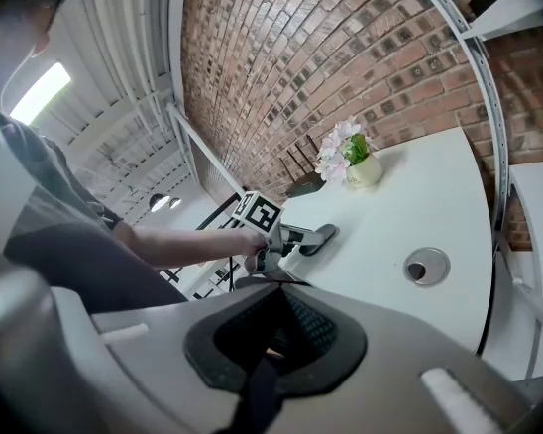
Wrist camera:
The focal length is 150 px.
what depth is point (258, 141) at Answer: About 44.5 inches.
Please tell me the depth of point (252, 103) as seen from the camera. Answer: 33.6 inches, roughly.
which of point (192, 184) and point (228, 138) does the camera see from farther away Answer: I think point (192, 184).
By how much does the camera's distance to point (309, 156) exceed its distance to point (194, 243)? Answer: Roughly 23.0 inches farther from the camera.
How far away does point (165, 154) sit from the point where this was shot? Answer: About 120.5 inches from the camera.
